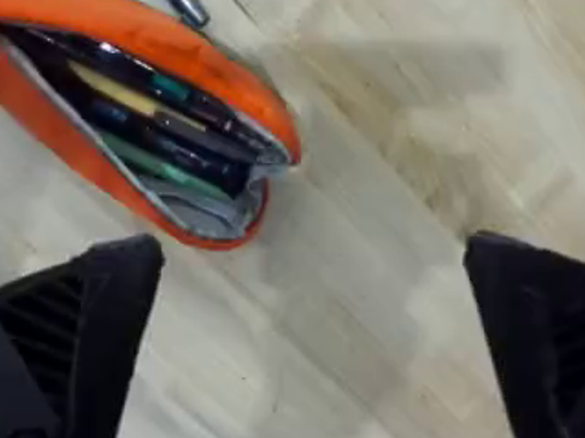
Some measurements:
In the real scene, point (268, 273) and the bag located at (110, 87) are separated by 16.3 cm, point to point.
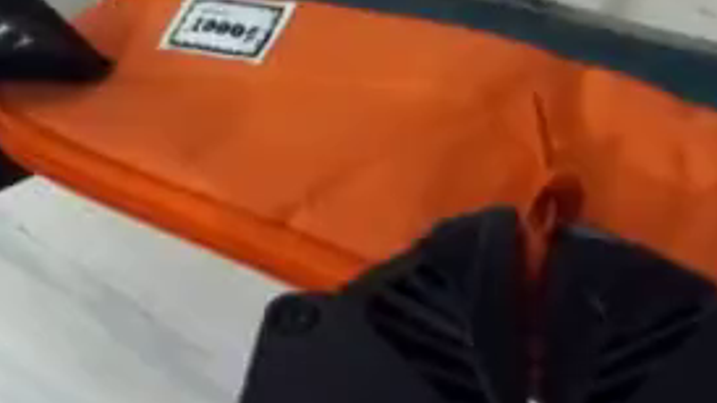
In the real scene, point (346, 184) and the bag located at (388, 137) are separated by 1.5 cm, point to point.
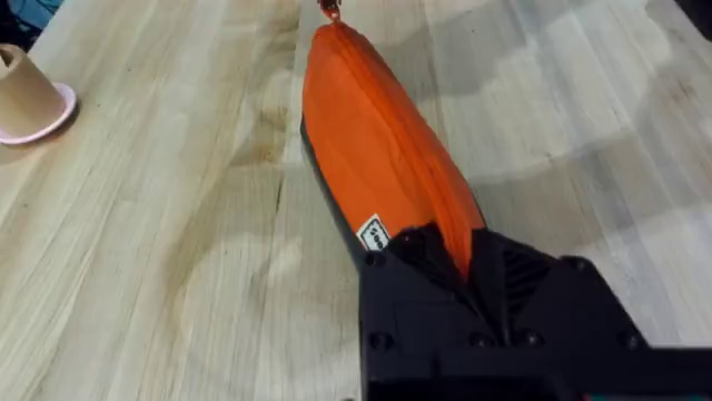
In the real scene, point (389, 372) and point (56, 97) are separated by 42.8 cm, point to point.
